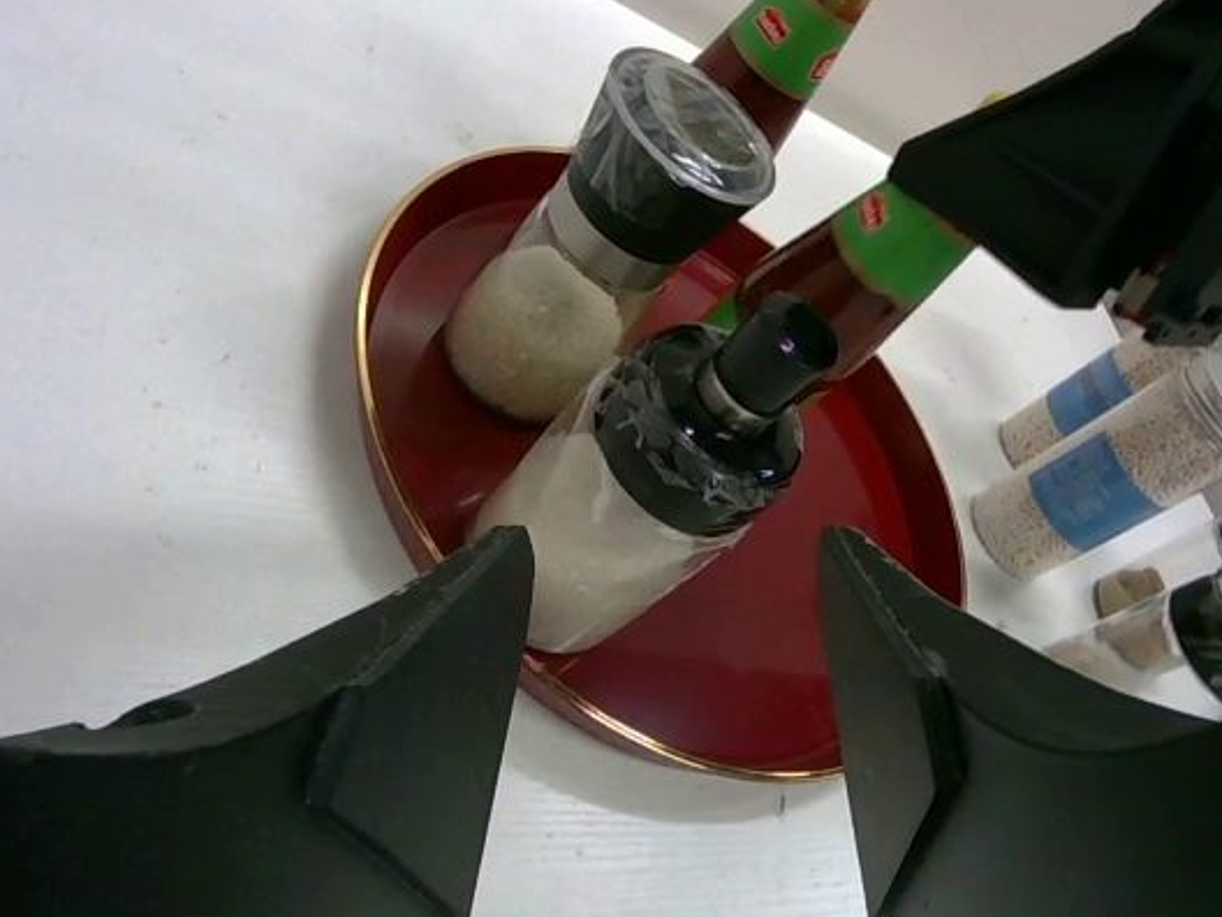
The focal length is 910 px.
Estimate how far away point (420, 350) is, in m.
0.337
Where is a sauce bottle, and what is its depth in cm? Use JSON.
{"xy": [771, 61], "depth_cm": 33.4}
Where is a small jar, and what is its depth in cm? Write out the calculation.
Location: (1197, 422)
Opposite edges: (1093, 424), (1148, 517)
Apparent span = sqrt((1148 - 1093)**2 + (517 - 424)**2) = 108 px
Physical span ~ 5.5 cm
Distance from the camera = focal length * physical span / apparent span = 910 * 5.5 / 108 = 46.3 cm
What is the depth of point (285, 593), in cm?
26.4
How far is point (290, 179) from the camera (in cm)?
34.7
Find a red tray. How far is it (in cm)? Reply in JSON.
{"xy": [713, 681], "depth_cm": 33.6}
